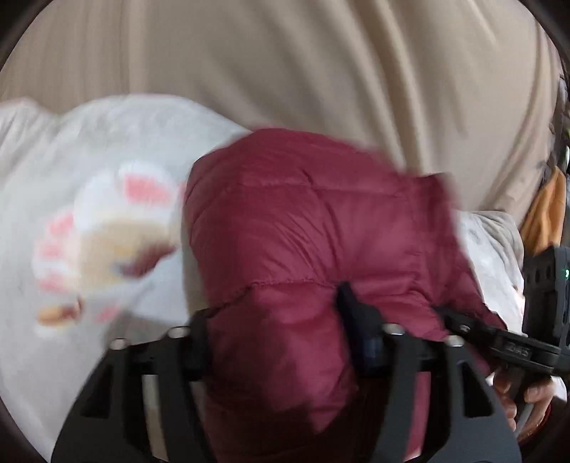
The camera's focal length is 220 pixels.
[INFO] beige curtain in frame: Y.
[INFO] the point at (103, 222) distance from lens: 15.1 cm.
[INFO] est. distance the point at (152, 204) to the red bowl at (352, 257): No red bowl in this image.
[INFO] the dark red quilted puffer jacket at (314, 228) range from camera: 10.8 cm.
[INFO] white bedspread pixel: (107, 150)
[INFO] the point at (124, 311)–the point at (256, 146) distance: 15.2 cm.
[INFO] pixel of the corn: Not in frame.
